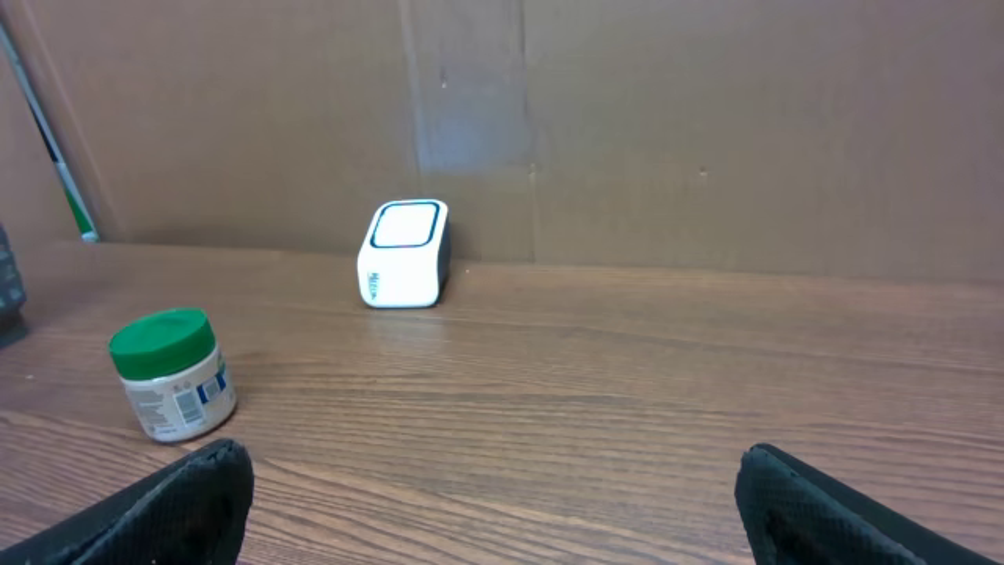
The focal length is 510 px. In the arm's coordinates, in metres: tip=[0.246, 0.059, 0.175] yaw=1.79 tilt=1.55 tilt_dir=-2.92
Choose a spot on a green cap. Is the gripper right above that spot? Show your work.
Green cap: pixel (165, 342)
Spot straight below the gripper: below the image
Error right in the image ≈ -0.252 m
Error up in the image ≈ 0.240 m
Image right, in the arm's axes = (cos(yaw), sin(yaw)) = (cos(1.79), sin(1.79)) = (-0.217, 0.976)
Image up, in the arm's axes = (-sin(yaw), cos(yaw)) = (-0.976, -0.217)
Move = error right × image right + error up × image up = -0.252 × (-0.217, 0.976) + 0.240 × (-0.976, -0.217) = (-0.180, -0.298) m
Goal = tip + move = (0.246, 0.059) + (-0.180, -0.298) = (0.066, -0.239) m
Distance to move = √((-0.180)² + (-0.298)²) = 0.348 m
Lined up (within 0.02 m)? 0.348 ≥ 0.02, so no
